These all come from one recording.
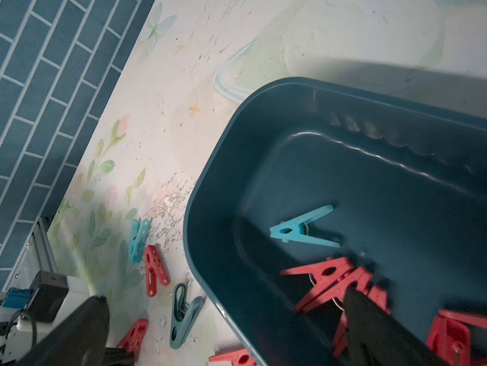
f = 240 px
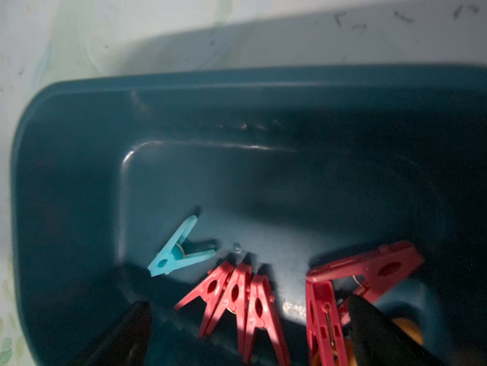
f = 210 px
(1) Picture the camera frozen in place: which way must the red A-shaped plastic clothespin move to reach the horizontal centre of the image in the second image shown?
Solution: left
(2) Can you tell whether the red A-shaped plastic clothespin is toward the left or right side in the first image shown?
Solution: left
